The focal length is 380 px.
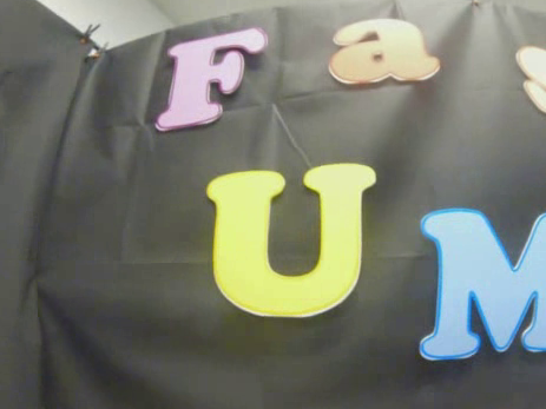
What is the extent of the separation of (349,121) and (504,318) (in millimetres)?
547

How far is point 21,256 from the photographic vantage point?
2.736 ft

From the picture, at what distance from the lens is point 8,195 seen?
827mm

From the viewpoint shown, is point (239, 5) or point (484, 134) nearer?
point (484, 134)

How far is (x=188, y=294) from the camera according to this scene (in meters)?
0.749

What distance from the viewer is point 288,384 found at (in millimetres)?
644

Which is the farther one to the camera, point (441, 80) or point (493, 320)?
point (441, 80)

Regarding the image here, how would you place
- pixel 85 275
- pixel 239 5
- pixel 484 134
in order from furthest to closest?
pixel 239 5, pixel 85 275, pixel 484 134

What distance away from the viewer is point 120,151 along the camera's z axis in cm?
94.4

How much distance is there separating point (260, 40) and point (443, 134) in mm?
551

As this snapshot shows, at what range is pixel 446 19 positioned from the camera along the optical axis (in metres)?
0.790

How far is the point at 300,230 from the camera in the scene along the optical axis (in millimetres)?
746

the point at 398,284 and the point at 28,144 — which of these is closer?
the point at 398,284

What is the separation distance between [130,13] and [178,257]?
7.097 feet

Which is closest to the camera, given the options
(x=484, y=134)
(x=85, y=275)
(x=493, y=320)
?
(x=493, y=320)

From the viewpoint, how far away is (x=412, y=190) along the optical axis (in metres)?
0.698

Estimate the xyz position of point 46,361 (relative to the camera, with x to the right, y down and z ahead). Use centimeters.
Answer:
(-64.1, 44.5, 81.9)

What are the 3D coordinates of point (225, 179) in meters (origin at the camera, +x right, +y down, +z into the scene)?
(-0.101, -0.062, 0.808)

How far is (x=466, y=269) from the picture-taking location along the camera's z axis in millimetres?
618

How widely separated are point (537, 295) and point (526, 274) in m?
0.053

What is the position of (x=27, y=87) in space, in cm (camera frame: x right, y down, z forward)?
(-74.9, -45.5, 93.8)

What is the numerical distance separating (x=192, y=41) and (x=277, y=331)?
0.913 metres

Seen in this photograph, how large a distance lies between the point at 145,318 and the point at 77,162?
1.797 ft
